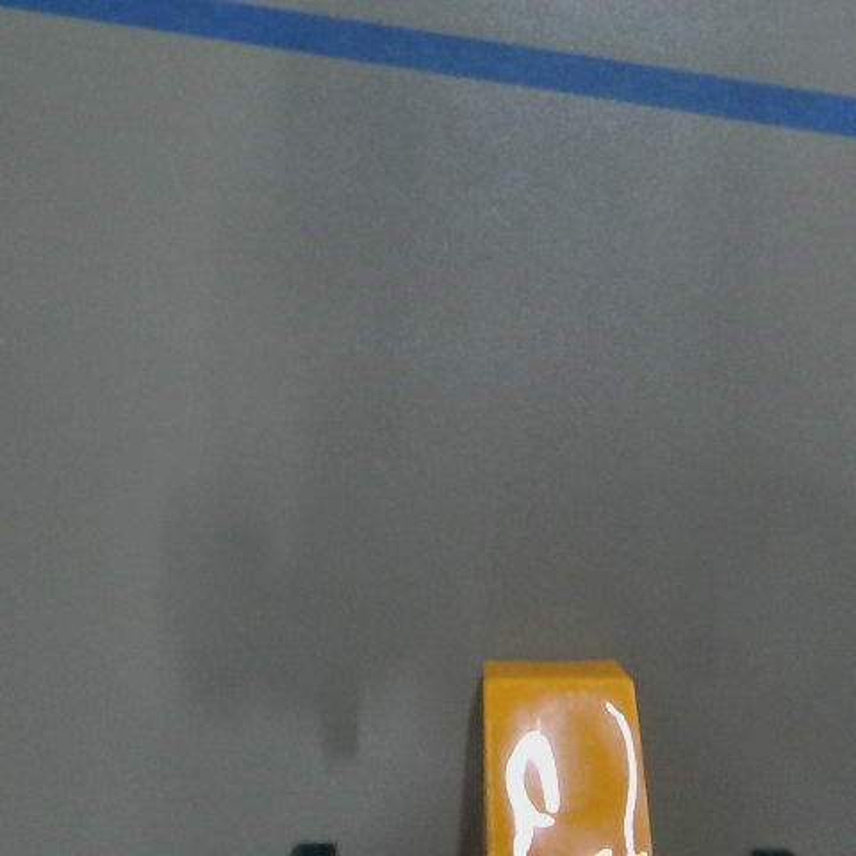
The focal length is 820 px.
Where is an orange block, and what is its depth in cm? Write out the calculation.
Position in the image: (564, 767)
Endpoints: (486, 760), (641, 757)
Size in the image = √((641 − 486)² + (760 − 757)²) = 155 px
Real size ≈ 3.1 cm
Depth = focal length × real size / size in the image = 820 × 3.1 / 155 = 16.4 cm
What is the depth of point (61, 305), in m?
0.20
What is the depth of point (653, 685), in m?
0.19
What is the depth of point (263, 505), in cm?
19.2
